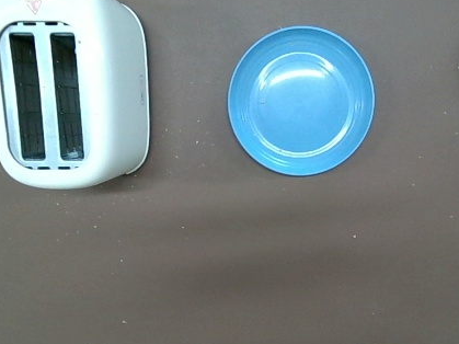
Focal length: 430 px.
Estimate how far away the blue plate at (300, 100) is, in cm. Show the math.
Physical size ≈ 19.7 cm
Edges: (301, 26), (301, 174)
Size in the image = 174 - 26 = 148 px
Depth = focal length × physical size / size in the image = 430 × 19.7 / 148 = 57.2 cm
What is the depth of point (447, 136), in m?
0.609
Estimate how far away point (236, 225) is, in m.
0.635
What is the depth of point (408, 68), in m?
0.590
